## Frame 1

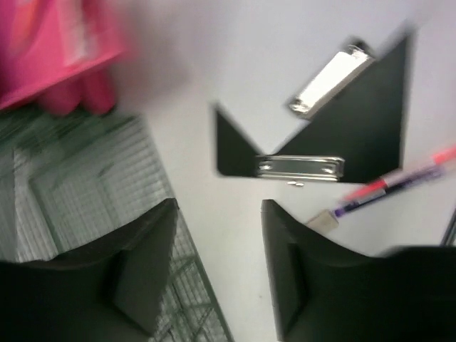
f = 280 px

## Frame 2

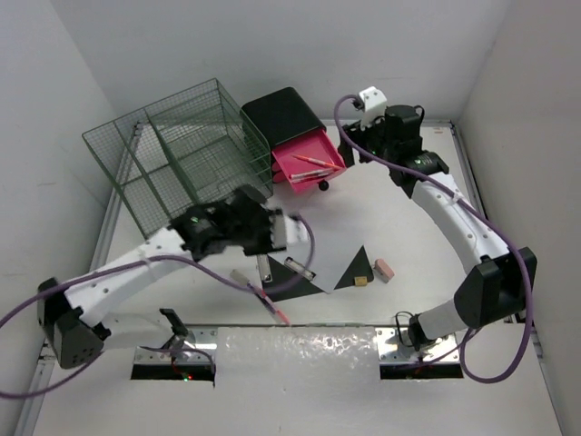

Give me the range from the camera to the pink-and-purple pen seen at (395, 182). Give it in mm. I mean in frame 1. ~294mm
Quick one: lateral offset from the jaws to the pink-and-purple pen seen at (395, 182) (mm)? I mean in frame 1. Right by 183mm
